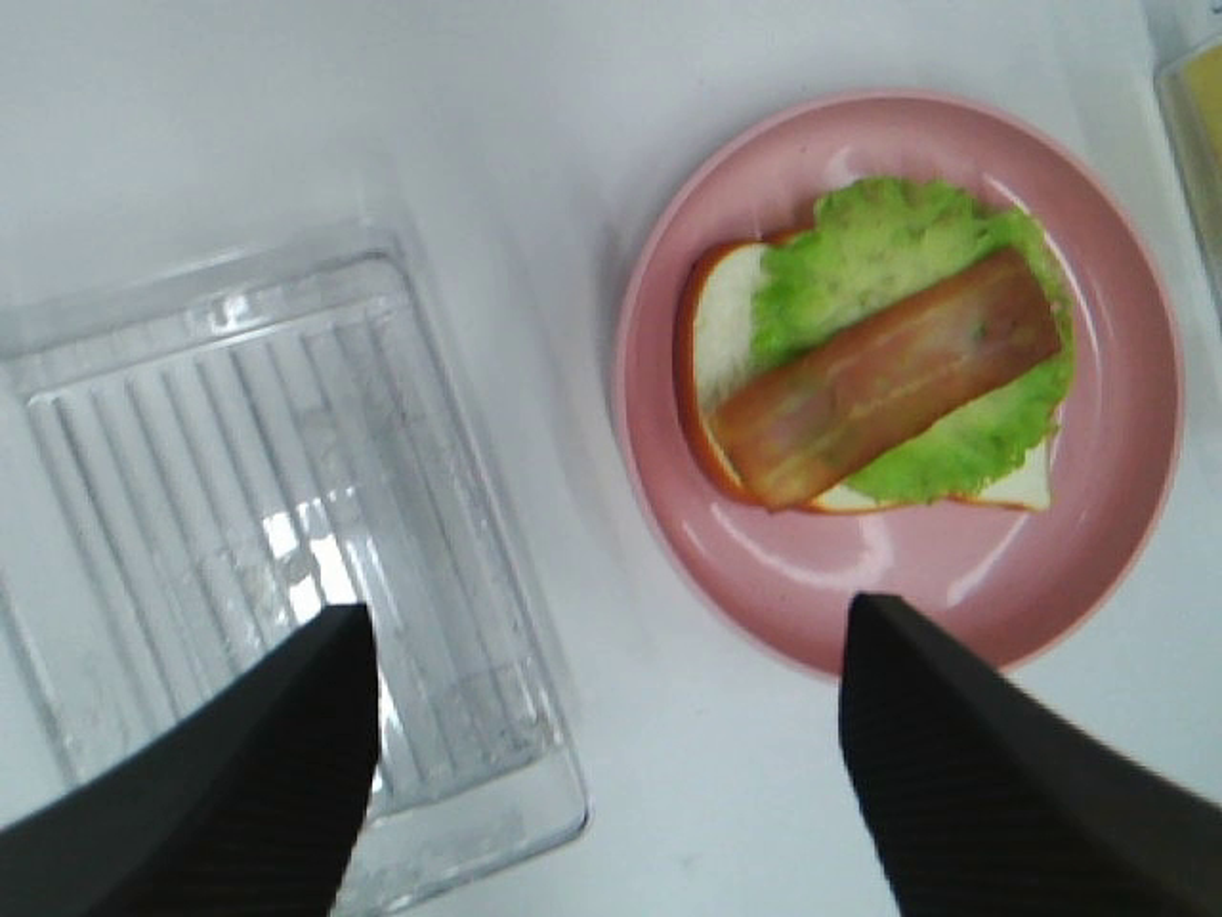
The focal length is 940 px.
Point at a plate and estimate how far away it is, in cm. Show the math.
Location: (1007, 577)
Edges: (615, 393), (1181, 368)
Size in the image = sqrt((1181 - 615)^2 + (393 - 368)^2) = 567 px
True size ≈ 20.6 cm
Distance from the camera = focal length * true size / size in the image = 940 * 20.6 / 567 = 34.2 cm
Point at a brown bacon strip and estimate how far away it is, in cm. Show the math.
Location: (816, 419)
Edges: (735, 467), (1039, 287)
Size in the image = sqrt((1039 - 735)^2 + (467 - 287)^2) = 353 px
True size ≈ 12.4 cm
Distance from the camera = focal length * true size / size in the image = 940 * 12.4 / 353 = 33.0 cm
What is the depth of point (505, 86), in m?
0.328
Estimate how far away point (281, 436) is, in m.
0.314
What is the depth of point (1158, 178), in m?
0.377
